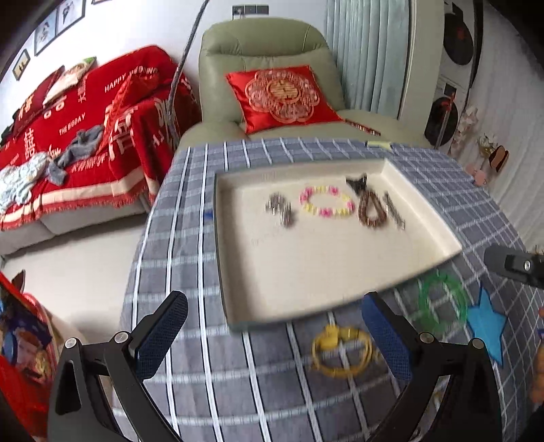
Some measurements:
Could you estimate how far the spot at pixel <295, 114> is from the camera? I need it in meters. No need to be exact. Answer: 0.73 m
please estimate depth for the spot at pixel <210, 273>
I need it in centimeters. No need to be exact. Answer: 21 cm
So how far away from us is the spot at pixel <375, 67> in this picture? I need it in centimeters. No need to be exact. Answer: 75 cm
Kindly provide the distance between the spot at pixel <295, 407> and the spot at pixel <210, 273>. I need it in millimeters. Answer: 156 mm
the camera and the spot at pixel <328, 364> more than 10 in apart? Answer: no
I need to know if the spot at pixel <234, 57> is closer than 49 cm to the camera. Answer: no
